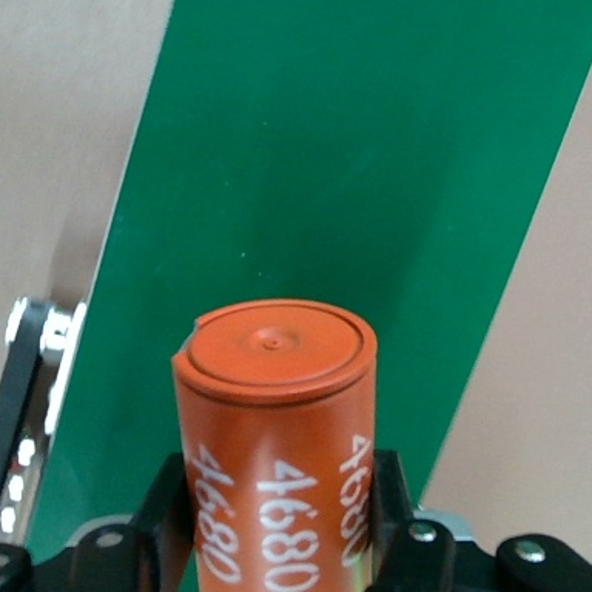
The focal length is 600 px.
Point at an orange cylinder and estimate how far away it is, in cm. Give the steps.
Position in the image: (273, 373)
Edges: (185, 460), (372, 460)
Span in pixels = 372 - 185 = 187 px
Physical span ≈ 4.0 cm
Distance from the camera = focal length × physical span / span in pixels = 600 × 4.0 / 187 = 12.8 cm
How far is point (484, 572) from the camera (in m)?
0.110
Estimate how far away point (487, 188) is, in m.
0.225
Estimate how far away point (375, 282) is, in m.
0.224
